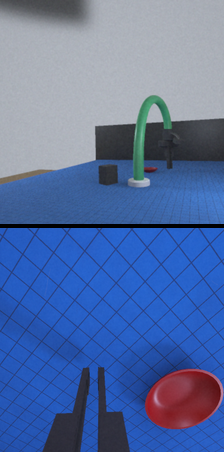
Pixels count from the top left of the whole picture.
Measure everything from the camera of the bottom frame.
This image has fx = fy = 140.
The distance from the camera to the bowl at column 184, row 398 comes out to 20 cm.
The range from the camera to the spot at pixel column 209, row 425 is 23 cm.
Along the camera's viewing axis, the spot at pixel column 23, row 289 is 14 cm out.
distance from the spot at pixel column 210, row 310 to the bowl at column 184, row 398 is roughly 12 cm
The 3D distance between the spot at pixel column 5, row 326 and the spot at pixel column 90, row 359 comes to 11 cm.
